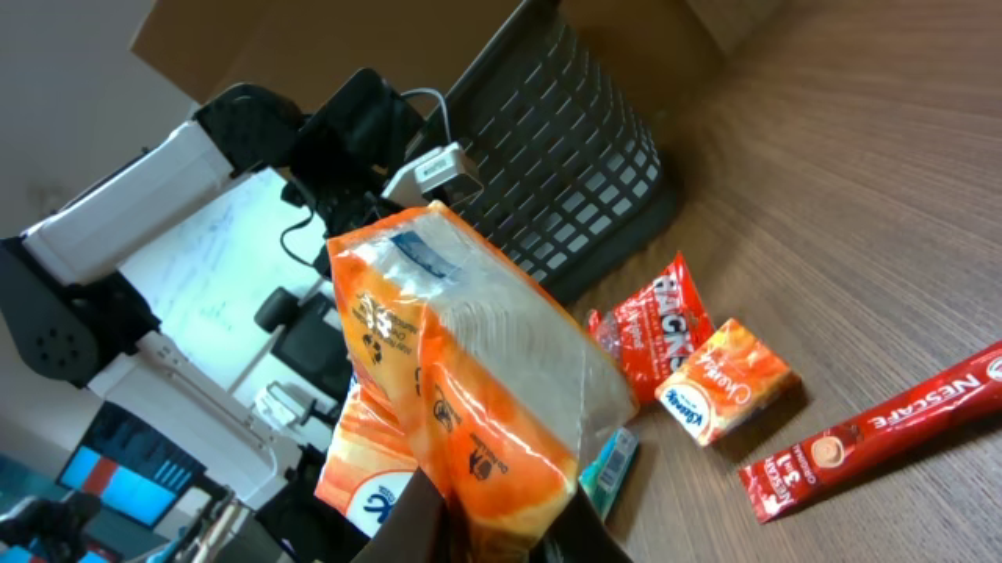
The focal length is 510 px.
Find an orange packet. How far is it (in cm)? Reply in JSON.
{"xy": [731, 377], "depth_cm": 32.0}
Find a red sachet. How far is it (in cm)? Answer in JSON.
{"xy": [785, 479], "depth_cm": 27.6}
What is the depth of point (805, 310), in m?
0.35
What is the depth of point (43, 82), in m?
2.27
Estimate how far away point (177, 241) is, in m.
2.71
